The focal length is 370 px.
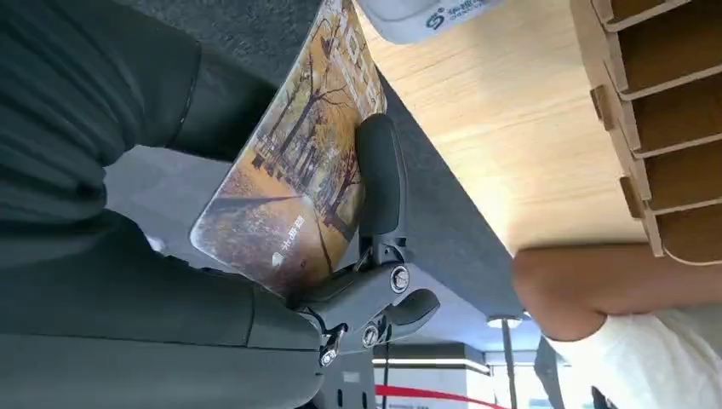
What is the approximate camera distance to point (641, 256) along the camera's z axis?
0.41m

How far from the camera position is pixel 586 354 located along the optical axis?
42.9 cm

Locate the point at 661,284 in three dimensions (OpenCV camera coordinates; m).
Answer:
(0.330, 0.085, 0.400)

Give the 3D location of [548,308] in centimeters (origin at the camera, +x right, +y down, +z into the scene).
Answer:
(22.2, 12.0, 43.5)

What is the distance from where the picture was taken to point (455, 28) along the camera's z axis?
0.22 metres

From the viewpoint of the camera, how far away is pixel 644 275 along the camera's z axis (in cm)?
40.4

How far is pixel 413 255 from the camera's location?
7.864 ft

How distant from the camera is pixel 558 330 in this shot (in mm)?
437

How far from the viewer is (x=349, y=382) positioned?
3.726 feet

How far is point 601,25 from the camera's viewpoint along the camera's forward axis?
12.6cm

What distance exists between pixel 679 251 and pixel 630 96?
0.08 meters

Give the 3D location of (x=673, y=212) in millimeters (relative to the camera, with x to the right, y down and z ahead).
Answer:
(144, 3, 168)

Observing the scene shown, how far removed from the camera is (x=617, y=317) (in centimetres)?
41.7
